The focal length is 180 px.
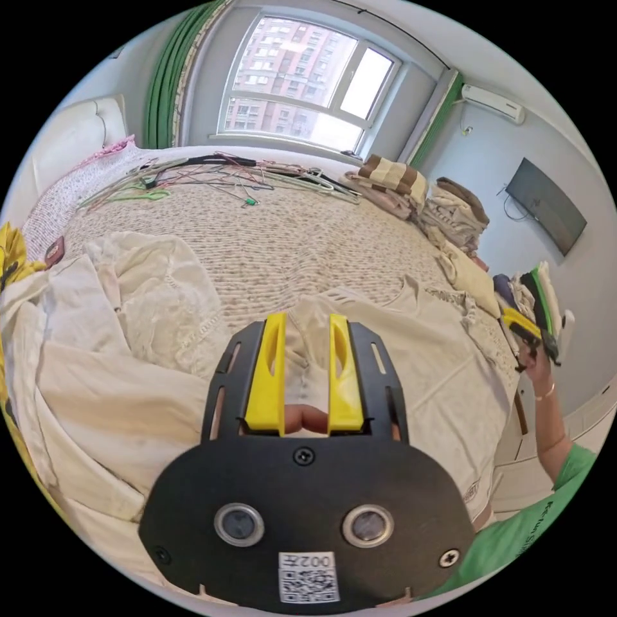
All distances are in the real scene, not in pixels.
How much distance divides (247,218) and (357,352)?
410 mm

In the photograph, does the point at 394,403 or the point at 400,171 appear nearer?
the point at 394,403

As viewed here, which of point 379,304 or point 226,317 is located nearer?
point 226,317

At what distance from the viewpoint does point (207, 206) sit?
1.190 feet

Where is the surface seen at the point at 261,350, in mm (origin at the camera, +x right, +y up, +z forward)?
(-26, -18, 90)

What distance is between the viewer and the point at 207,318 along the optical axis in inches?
8.05

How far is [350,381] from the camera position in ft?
0.252

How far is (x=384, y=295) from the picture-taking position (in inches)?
13.89

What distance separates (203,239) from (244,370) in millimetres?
333

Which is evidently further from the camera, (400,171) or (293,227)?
(400,171)

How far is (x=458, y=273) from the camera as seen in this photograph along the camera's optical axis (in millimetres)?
486

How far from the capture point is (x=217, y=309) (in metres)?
0.220

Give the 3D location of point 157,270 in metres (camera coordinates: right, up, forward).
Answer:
(-0.224, 0.063, 0.199)

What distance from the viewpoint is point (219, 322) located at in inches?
8.33

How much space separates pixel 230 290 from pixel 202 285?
44mm

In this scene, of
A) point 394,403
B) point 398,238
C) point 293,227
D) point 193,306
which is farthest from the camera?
point 398,238

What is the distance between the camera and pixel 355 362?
8.6cm

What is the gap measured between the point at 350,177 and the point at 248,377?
35.28 inches

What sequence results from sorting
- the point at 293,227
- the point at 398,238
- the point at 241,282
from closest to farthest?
the point at 241,282, the point at 293,227, the point at 398,238

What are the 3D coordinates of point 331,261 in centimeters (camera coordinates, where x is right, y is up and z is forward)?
(3.9, 11.0, 36.2)

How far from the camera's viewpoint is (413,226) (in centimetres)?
70.3

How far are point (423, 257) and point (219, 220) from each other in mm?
629

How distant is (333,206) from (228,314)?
1.659 feet
